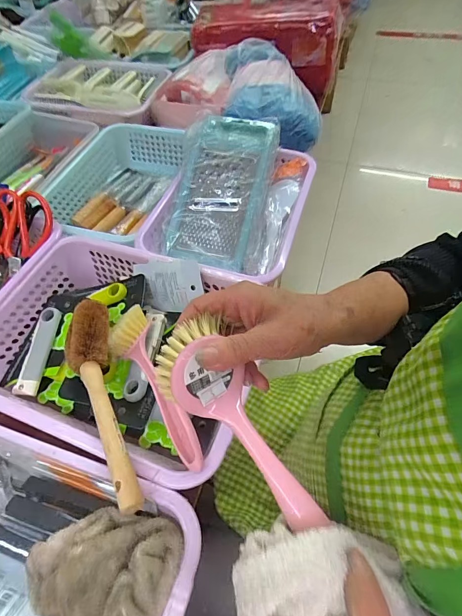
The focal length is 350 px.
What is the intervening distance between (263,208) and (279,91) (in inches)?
11.47

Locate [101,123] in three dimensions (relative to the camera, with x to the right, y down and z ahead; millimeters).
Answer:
(-289, -414, 781)

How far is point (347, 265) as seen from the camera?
1573 millimetres

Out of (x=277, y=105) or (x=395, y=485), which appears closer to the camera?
(x=395, y=485)

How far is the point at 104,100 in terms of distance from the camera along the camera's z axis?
29.69 inches

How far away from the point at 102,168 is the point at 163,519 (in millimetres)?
653

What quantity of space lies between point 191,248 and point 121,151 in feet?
1.17

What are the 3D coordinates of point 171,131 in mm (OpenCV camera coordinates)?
(-117, -349, 687)

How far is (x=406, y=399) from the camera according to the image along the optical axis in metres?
0.24

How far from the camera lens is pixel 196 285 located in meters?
0.46

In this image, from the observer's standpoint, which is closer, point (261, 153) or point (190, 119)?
point (261, 153)

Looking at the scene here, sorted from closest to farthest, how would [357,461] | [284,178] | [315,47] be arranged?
[357,461], [284,178], [315,47]

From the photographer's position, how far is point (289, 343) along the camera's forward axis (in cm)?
25.2

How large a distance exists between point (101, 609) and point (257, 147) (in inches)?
22.53

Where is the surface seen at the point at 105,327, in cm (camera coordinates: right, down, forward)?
(-14.2, 2.2, 39.3)

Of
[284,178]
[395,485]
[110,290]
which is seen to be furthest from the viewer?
[284,178]

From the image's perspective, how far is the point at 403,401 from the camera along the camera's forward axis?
23.9 cm

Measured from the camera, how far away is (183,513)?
0.30 metres

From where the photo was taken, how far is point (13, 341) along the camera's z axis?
47.0cm

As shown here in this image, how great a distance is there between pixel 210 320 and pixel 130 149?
0.61m

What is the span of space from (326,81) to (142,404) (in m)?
0.86

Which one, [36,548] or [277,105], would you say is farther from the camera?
[277,105]

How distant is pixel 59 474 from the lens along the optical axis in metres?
0.34
